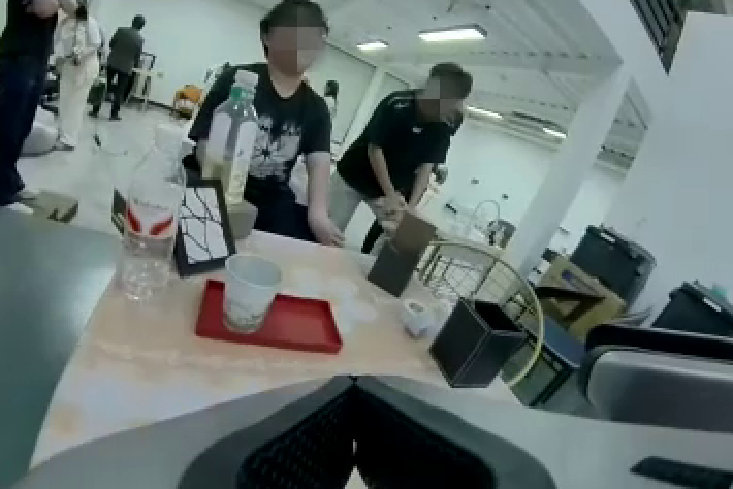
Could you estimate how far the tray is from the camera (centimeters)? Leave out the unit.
43.0
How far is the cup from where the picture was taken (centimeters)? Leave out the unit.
35.1
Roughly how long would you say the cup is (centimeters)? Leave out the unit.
9.8
